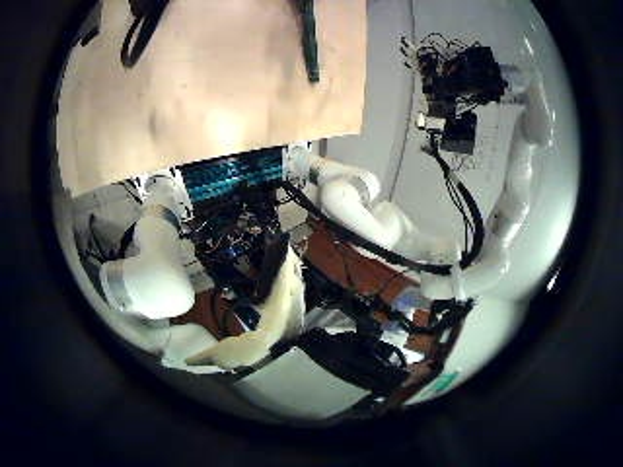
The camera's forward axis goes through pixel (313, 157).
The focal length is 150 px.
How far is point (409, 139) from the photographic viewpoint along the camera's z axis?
95.6 cm

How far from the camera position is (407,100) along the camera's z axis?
907 mm

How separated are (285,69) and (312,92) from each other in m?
0.126

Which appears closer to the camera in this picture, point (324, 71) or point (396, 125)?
point (324, 71)

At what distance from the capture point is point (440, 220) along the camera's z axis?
2.750 feet

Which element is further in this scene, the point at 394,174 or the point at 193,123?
the point at 394,174

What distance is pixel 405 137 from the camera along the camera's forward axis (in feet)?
3.202

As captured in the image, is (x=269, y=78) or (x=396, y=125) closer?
(x=269, y=78)

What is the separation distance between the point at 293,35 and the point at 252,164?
0.413m

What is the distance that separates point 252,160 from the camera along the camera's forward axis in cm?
44.1

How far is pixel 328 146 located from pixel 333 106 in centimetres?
97.9

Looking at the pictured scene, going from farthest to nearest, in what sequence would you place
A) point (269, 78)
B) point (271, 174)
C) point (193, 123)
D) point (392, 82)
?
1. point (392, 82)
2. point (271, 174)
3. point (269, 78)
4. point (193, 123)

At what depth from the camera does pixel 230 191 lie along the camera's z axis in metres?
0.418

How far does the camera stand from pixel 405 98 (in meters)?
0.914

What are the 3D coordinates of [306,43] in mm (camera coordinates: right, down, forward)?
(-22, -344, 373)

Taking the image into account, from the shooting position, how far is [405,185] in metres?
1.034

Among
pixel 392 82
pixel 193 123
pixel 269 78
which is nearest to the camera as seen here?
pixel 193 123

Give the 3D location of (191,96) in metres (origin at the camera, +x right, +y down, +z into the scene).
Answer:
(-0.262, -0.132, 0.241)

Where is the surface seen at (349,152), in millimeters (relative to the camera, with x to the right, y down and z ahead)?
(335, -48, 1363)

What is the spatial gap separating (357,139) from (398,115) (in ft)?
1.335

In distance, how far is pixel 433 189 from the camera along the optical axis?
876mm

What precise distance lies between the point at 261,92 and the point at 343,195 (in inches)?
12.71

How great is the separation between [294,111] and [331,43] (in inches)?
12.05
